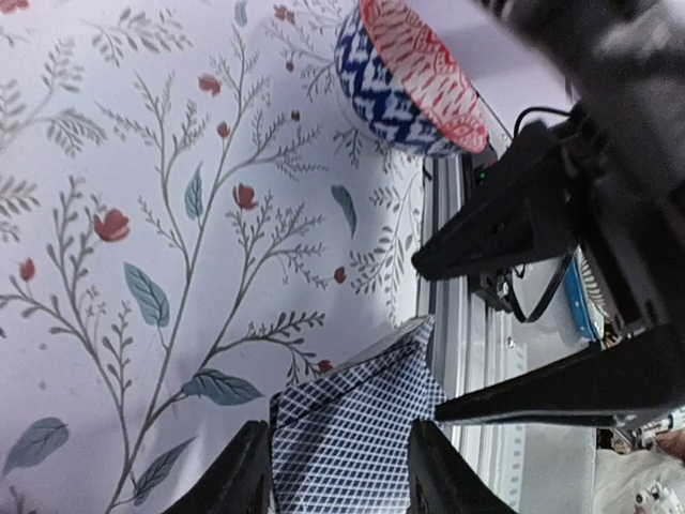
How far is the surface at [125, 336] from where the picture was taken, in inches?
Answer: about 3.9in
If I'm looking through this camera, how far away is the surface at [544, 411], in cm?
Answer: about 8.3cm
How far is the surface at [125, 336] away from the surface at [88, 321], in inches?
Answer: about 0.5in
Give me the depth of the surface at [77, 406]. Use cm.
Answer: about 8.1cm
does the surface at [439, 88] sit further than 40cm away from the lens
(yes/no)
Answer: no
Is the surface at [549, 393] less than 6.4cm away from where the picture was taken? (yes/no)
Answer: no
